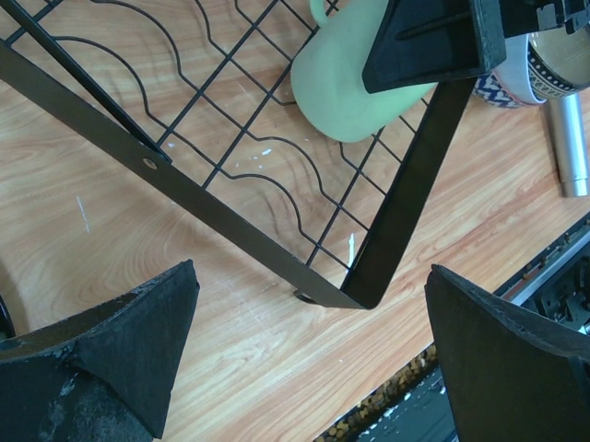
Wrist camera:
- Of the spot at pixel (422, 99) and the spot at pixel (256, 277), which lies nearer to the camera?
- The spot at pixel (256, 277)
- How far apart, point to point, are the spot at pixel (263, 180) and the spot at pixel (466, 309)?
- 8 inches
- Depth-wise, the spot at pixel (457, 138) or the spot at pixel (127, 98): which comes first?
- The spot at pixel (127, 98)
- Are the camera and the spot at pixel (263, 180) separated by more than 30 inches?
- No
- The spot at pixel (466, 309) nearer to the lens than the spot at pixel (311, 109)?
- Yes
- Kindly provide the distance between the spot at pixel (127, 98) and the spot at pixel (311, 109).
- 5 inches
